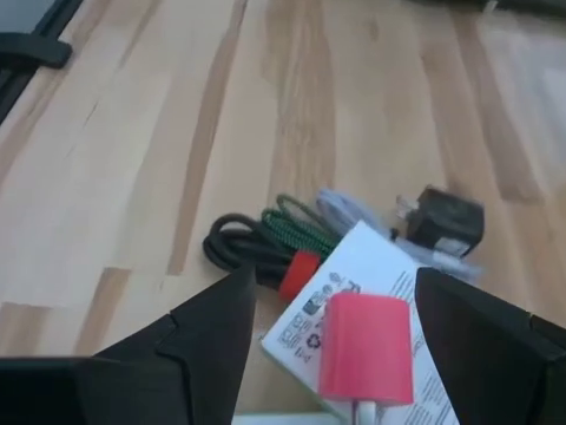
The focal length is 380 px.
Input: Is the spot at (175, 275) less than 50 cm out from the lens?
(A) Yes
(B) No
Output: (A) Yes
Input: Is the spot at (317, 380) more in the foreground than the spot at (440, 121)?
(A) No
(B) Yes
Output: (B) Yes
Input: Figure out whether the spot at (1, 43) or the spot at (294, 253) is nearer the camera.
(A) the spot at (1, 43)
(B) the spot at (294, 253)
Output: (B) the spot at (294, 253)
Input: How far is the spot at (326, 77) from me, looking through this camera?
(A) 34 cm
(B) 61 cm
(C) 198 cm
(D) 110 cm
Output: (A) 34 cm
Input: What is the distance between the camera and the spot at (494, 185)?
(A) 14 cm
(B) 29 cm
Output: (B) 29 cm
